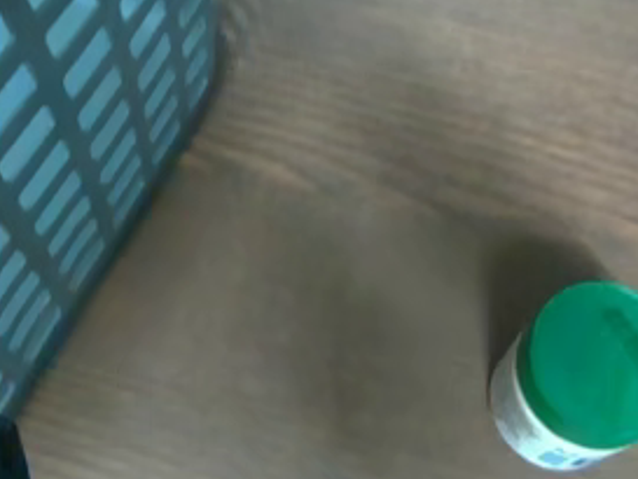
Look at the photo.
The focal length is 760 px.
What's the range from the camera to the point at (x=599, y=162) in cm?
Answer:
Roughly 43.8cm
What's the z-distance of the point at (x=534, y=239) from the camera in cm?
Answer:
Roughly 41.8cm
is the point at (x=295, y=396) closer than 60cm to the camera
Answer:
Yes
How far is the point at (x=181, y=414) from the point at (x=375, y=234) in cm?
Answer:
Roughly 13.7cm
Which is nearer to us in this shot, the point at (x=181, y=414) or the point at (x=340, y=5)?
Answer:
The point at (x=181, y=414)
Judging by depth only, is the point at (x=375, y=234) nearer to the viewer than the point at (x=510, y=386)?
Answer:
No
